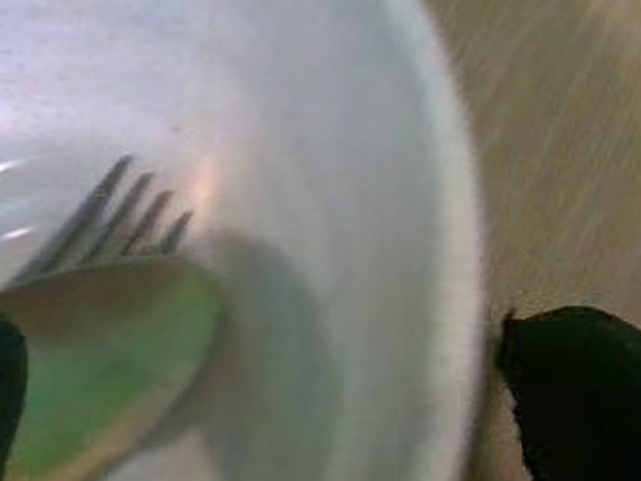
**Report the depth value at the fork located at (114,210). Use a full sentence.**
From the viewpoint of this photo, the fork located at (114,210) is 13.9 cm away.

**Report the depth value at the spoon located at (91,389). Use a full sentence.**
From the viewpoint of this photo, the spoon located at (91,389) is 11.7 cm away.

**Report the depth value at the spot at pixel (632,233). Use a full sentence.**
From the viewpoint of this photo, the spot at pixel (632,233) is 11.6 cm away.

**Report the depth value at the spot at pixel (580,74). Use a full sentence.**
From the viewpoint of this photo, the spot at pixel (580,74) is 12.8 cm away.

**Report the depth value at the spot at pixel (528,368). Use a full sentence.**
From the viewpoint of this photo, the spot at pixel (528,368) is 9.6 cm away.

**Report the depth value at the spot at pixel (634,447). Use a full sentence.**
From the viewpoint of this photo, the spot at pixel (634,447) is 7.9 cm away.

